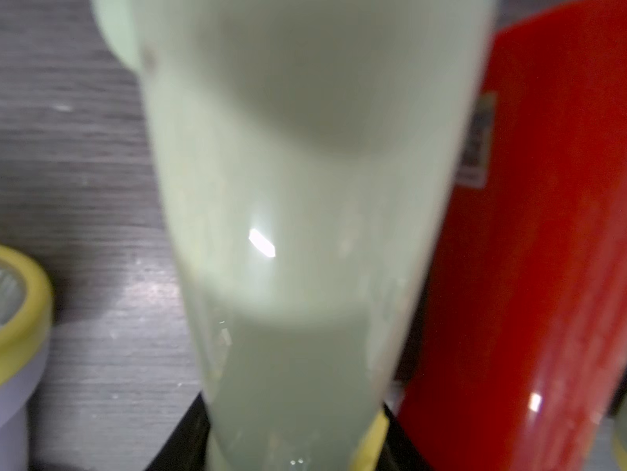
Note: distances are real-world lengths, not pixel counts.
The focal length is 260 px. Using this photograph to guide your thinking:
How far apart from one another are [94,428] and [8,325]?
2.88 inches

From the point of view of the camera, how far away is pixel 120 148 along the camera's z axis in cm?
6.6

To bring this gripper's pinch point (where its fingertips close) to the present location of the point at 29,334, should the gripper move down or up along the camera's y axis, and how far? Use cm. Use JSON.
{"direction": "up", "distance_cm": 2.8}

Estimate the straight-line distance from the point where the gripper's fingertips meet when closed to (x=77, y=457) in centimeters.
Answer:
10.6

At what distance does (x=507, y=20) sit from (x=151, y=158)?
9.7cm

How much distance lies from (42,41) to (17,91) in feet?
0.04

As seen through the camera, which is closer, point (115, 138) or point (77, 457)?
point (115, 138)

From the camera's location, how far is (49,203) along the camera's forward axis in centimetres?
6.9

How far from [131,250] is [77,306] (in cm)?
2.9

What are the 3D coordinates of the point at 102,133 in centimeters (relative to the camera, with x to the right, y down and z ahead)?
(-5.4, -2.5, 6.4)

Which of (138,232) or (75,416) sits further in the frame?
(75,416)

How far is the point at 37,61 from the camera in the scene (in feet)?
0.19

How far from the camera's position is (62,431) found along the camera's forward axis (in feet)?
0.33

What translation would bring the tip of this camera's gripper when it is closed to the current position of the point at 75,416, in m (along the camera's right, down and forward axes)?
(-0.090, 0.017, 0.004)

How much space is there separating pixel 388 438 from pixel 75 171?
0.340 ft

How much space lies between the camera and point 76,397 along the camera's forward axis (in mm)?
95

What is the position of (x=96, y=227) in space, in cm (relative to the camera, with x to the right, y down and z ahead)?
(-6.4, -0.2, 7.2)

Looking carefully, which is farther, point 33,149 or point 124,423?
point 124,423

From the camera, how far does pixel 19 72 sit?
58 millimetres

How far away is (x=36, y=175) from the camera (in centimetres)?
6.6

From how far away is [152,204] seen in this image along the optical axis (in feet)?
0.23

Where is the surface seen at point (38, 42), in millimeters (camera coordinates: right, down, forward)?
(-63, -42, 56)

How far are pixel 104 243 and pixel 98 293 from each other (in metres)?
0.02

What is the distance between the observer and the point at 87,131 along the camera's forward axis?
63 millimetres
